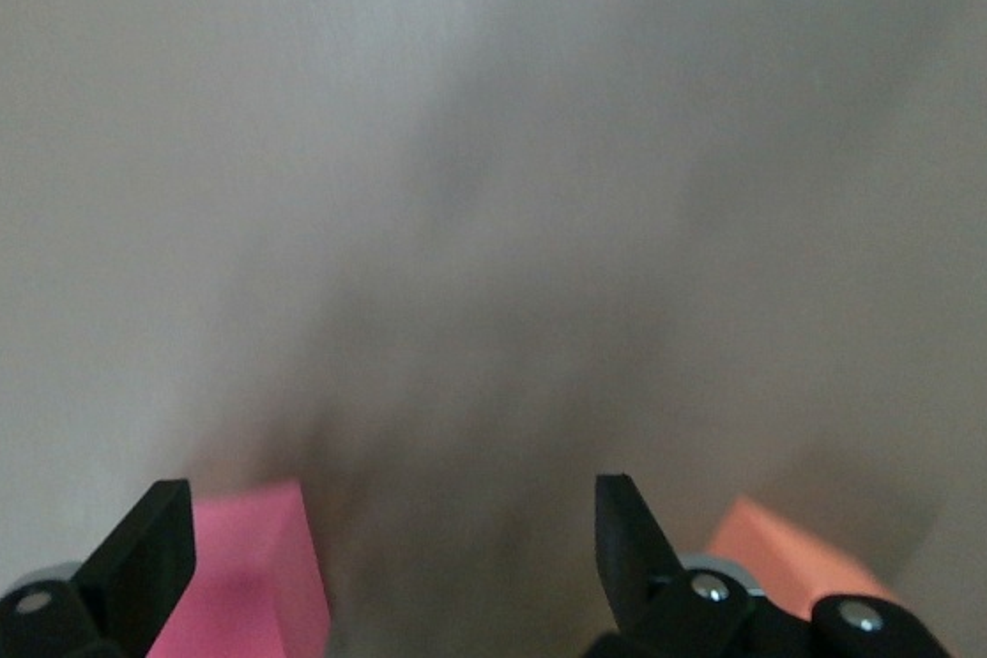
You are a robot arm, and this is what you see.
1. Check whether the orange block @ <788, 559> sits less than 0.3 meters away from the jaw tips.
1) No
2) Yes
2
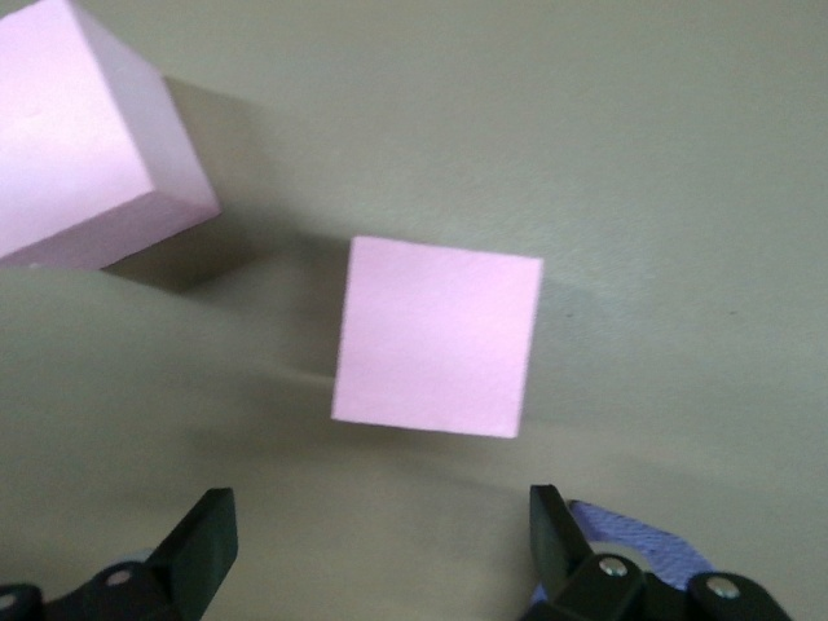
2. Check whether the pink block @ <437, 324> sits less than 0.1 meters away from the jaw tips.
1) No
2) Yes
2
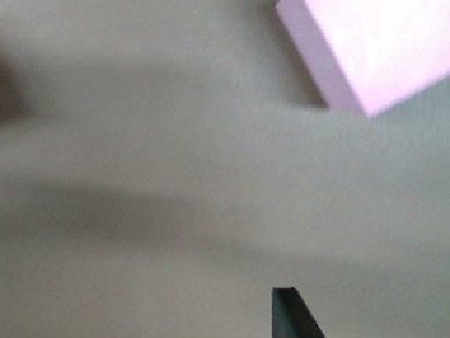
3. Check whether the pink foam cube @ <384, 19> sits less than 0.3 meters away from the jaw tips.
1) No
2) Yes
2
